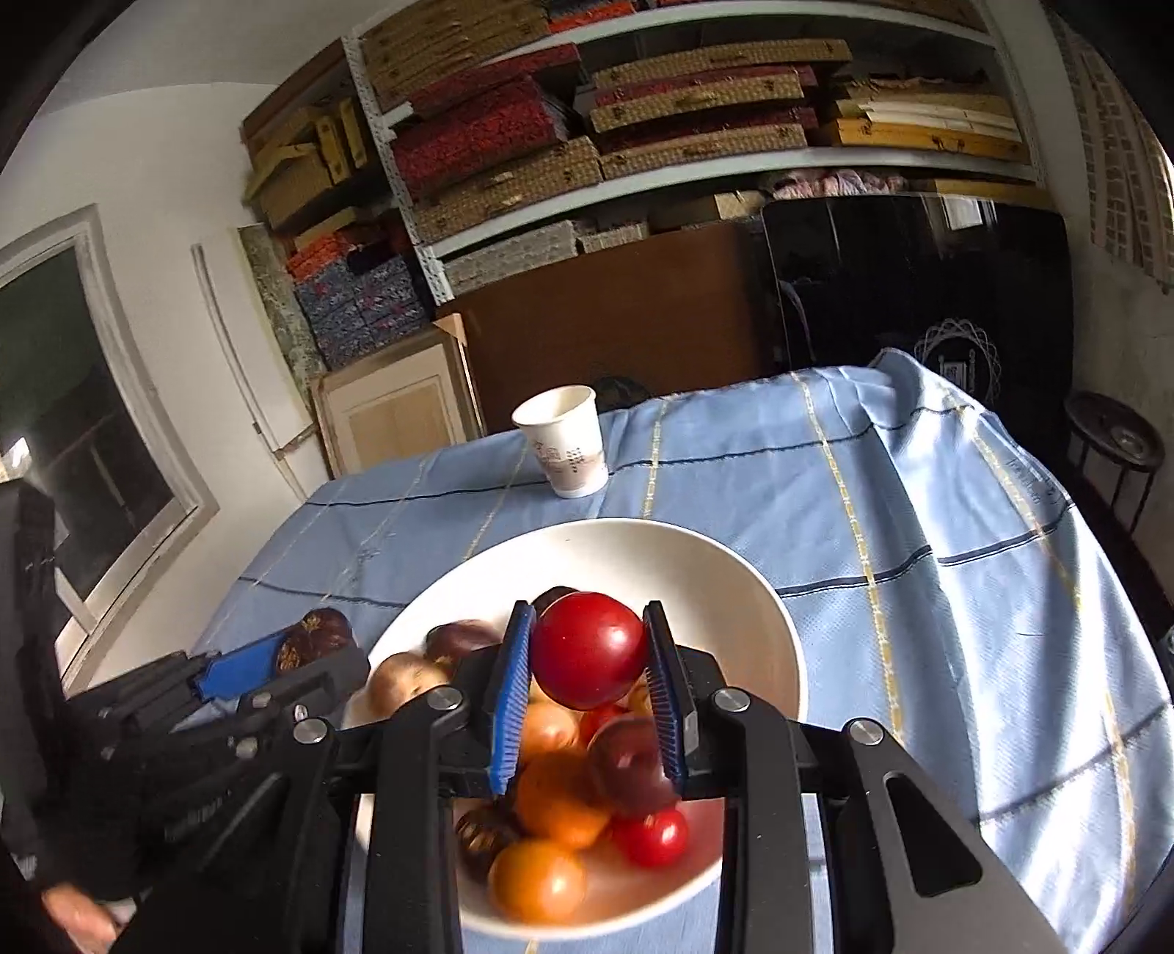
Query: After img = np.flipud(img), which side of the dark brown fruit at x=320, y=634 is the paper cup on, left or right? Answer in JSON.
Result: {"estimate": "right"}
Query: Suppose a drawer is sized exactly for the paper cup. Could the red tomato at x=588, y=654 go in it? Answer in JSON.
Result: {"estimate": "yes"}
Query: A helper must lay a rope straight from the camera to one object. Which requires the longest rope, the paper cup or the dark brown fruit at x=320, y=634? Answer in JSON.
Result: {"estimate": "the paper cup"}
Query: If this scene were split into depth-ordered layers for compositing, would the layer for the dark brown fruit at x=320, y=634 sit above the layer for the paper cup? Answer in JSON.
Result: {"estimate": "yes"}
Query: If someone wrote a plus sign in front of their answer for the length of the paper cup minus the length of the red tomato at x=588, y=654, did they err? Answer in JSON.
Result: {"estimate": "no"}
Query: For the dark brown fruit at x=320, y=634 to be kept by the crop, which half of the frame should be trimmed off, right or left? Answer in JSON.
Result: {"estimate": "right"}
